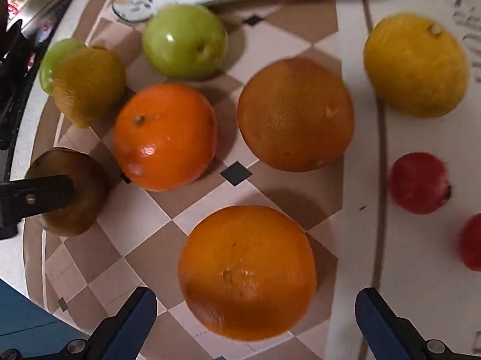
(1) For a two-finger grasp, how wide is the bright orange @ x=246, y=271?
A) 6 cm
B) 3 cm
C) 13 cm
Solution: A) 6 cm
(2) Looking at this photo, what's the depth of the bright orange @ x=246, y=271?
A) 4 cm
B) 3 cm
C) 6 cm
D) 10 cm
Solution: D) 10 cm
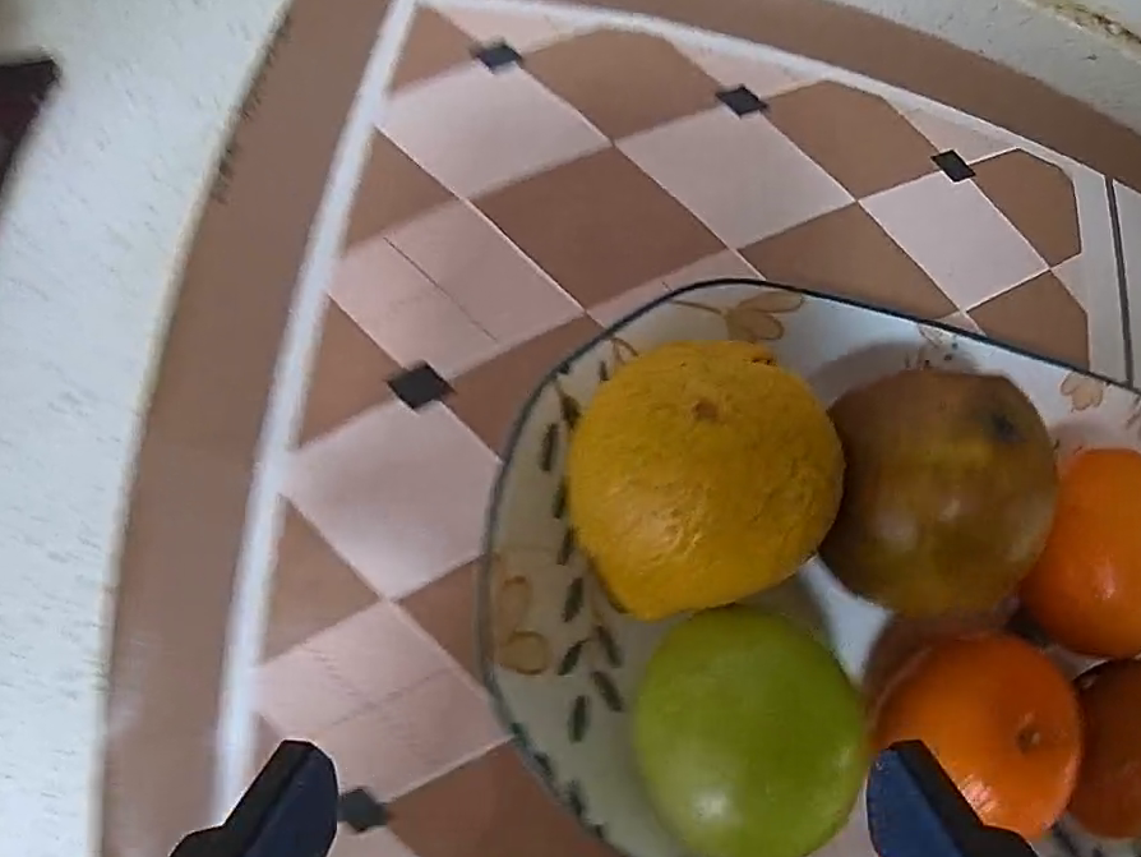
(3) For a two-finger grasp, how wide is the yellow fruit @ x=702, y=480?
A) 12 cm
B) 6 cm
C) 51 cm
D) 25 cm
Solution: B) 6 cm
(4) Looking at this photo, what's the depth of the yellow fruit @ x=702, y=480?
A) 32 cm
B) 15 cm
Solution: B) 15 cm
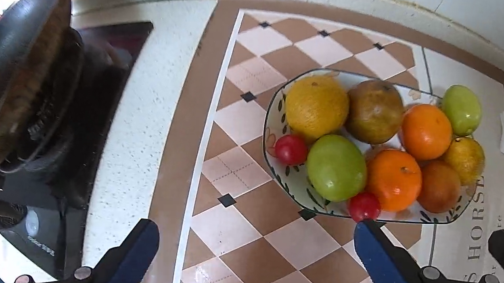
(5) For a two-finger grasp, how wide is the small red fruit @ x=290, y=147?
A) 3 cm
B) 1 cm
Solution: A) 3 cm
(6) Looking at this photo, what's the depth of the patterned oval plate @ x=292, y=178?
A) 24 cm
B) 50 cm
Solution: A) 24 cm
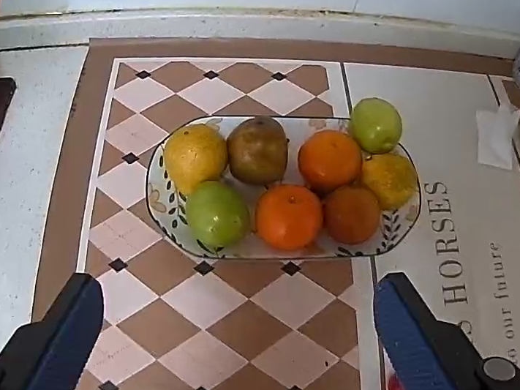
(7) For a two-finger grasp, how wide is the brown fruit @ x=259, y=144?
A) 5 cm
B) 10 cm
C) 2 cm
D) 3 cm
Solution: A) 5 cm
(8) Looking at this photo, what's the depth of the patterned plate @ x=165, y=203?
A) 43 cm
B) 21 cm
Solution: A) 43 cm
